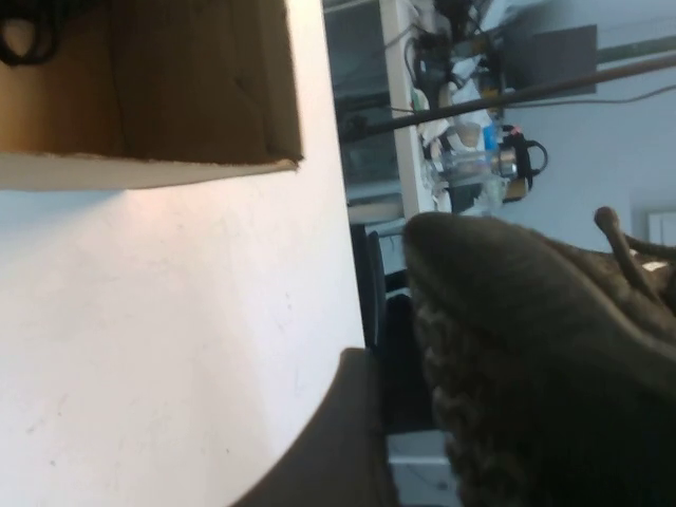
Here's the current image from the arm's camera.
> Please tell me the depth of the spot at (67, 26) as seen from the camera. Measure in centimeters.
37.8 cm.
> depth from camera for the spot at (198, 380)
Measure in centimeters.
48.5 cm.
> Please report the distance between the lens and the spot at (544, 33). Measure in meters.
1.904 m.
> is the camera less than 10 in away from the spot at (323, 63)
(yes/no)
No.
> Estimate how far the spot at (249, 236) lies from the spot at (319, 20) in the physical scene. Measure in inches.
14.1 in.
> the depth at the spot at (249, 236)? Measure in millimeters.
581 mm.
